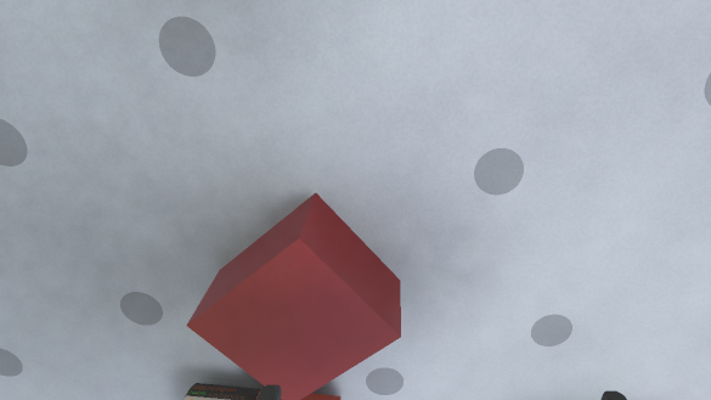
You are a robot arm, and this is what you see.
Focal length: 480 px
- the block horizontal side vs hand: Left.
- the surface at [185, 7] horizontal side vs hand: Left.
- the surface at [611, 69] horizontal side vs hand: Right.
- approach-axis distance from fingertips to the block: 0.028 m.
